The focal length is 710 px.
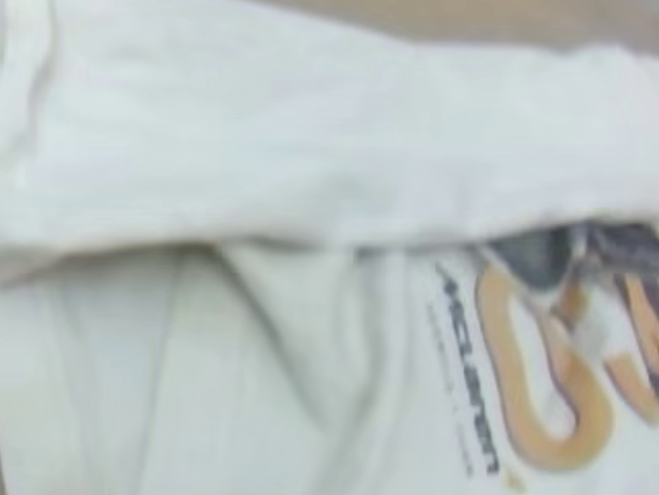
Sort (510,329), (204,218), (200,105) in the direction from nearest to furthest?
(204,218)
(200,105)
(510,329)

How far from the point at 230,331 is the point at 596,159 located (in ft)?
0.866

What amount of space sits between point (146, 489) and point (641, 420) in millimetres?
251

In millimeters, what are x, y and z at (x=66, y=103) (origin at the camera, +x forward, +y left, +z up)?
(258, 98, 58)

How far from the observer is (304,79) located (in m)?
0.332

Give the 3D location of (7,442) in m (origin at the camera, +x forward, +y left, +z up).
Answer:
(0.197, 0.099, -0.060)

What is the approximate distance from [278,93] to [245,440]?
15.6 cm

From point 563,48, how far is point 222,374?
17.44 inches

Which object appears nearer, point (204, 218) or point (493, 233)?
point (204, 218)

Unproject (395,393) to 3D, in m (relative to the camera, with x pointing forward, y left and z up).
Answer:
(0.272, -0.027, -0.055)

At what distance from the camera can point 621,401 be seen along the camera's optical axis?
1.081 feet

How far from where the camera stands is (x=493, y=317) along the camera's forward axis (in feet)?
1.067

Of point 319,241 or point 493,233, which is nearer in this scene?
point 319,241

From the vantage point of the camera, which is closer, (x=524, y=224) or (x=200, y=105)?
(x=200, y=105)

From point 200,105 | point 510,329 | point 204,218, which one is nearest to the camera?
point 204,218

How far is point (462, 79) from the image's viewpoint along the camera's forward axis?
0.398m

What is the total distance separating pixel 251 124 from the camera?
0.290 m

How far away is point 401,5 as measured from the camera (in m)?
0.458

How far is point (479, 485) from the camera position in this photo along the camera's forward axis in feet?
0.890

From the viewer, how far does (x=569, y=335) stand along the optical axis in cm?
34.3

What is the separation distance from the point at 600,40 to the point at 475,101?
12.22 inches

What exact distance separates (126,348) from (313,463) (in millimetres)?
78

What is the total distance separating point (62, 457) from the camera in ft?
0.669
